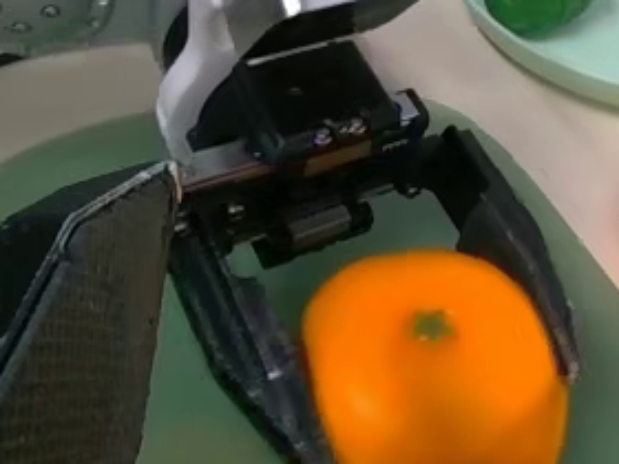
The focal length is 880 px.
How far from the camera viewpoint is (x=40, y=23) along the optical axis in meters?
0.253

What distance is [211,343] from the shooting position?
0.211 meters

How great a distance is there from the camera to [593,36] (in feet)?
1.329

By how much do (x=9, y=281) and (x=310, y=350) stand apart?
140 mm

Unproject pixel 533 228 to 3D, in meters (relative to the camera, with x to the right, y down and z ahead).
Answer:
(0.064, -0.001, 0.245)

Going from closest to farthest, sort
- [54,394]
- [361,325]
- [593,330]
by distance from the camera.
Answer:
[54,394] < [361,325] < [593,330]

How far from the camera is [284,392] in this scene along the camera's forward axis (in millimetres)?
203

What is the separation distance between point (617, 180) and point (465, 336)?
0.159 m

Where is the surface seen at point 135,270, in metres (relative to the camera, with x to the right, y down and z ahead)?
(-0.017, 0.004, 0.089)

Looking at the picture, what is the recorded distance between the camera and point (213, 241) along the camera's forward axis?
0.216 meters

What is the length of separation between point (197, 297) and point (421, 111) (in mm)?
71

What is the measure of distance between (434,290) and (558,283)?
0.045 meters

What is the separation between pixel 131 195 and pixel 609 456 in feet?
0.644

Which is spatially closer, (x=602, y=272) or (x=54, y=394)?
(x=54, y=394)

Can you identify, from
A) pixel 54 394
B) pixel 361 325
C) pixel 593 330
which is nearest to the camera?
pixel 54 394

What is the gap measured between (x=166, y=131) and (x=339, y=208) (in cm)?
5.0

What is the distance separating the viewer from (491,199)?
9.49 inches

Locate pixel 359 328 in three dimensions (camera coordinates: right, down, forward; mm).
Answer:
(12, 22, 205)

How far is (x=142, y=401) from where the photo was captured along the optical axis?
0.091 meters

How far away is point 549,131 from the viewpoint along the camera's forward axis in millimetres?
354

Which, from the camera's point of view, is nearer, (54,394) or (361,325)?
(54,394)

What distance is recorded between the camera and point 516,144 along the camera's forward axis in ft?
1.138
